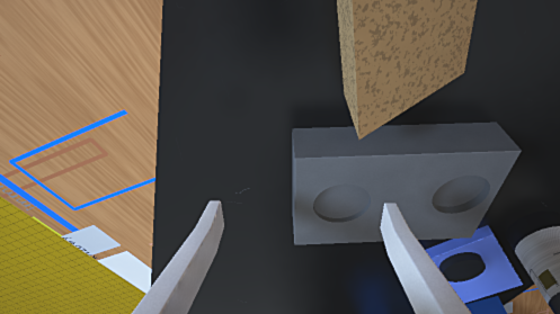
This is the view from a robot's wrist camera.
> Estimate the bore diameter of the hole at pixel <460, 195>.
34 millimetres
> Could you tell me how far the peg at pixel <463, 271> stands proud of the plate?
7 millimetres
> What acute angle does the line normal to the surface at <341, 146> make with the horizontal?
0 degrees
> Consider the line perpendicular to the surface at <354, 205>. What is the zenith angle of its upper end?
0 degrees
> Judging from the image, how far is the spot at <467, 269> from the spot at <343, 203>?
151 millimetres
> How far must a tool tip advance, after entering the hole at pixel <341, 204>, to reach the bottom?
3 millimetres
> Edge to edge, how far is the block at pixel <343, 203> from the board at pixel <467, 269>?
38 millimetres
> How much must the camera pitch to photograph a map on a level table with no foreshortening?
41 degrees
